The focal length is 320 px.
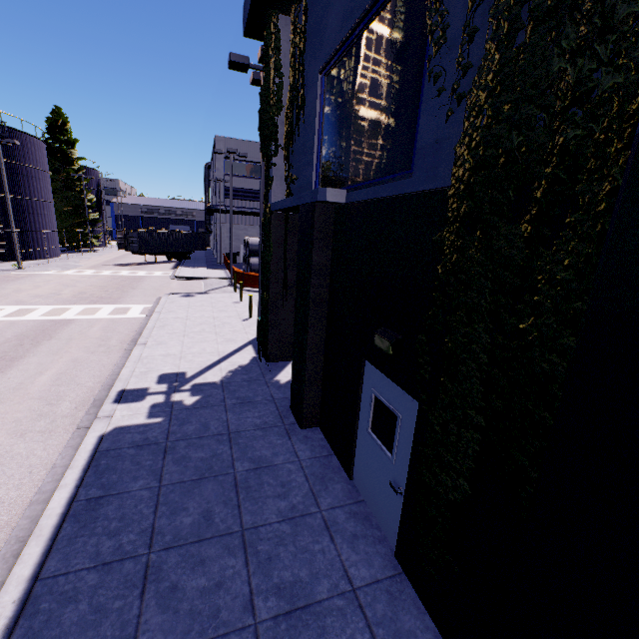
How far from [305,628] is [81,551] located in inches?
125

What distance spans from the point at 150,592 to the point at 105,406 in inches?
198

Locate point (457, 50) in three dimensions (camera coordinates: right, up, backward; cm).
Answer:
(139, 270, -321)

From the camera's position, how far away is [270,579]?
163 inches

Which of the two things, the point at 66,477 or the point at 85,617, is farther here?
the point at 66,477

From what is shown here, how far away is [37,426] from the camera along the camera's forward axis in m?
7.26

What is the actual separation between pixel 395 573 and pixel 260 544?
1.92 m

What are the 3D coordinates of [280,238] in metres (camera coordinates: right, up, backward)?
(-1.24, 2.55, -10.01)

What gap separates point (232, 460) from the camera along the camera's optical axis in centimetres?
623

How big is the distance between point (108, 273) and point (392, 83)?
31780 mm

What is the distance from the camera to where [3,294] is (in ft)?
62.2

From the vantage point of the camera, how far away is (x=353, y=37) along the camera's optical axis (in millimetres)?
5434

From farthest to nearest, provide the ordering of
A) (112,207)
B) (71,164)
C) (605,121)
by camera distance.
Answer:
1. (112,207)
2. (71,164)
3. (605,121)

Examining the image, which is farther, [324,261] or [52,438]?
[52,438]

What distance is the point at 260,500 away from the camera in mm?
5352

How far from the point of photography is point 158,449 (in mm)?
6395

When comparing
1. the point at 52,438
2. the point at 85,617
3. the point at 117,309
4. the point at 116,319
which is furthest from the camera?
the point at 117,309

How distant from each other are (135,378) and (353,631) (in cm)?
818

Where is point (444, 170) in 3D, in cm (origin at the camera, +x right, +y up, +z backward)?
(134, 160, -342)

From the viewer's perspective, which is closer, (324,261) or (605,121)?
(605,121)

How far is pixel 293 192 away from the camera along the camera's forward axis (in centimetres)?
903

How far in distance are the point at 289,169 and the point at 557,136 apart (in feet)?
24.7

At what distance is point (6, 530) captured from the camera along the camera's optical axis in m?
4.84
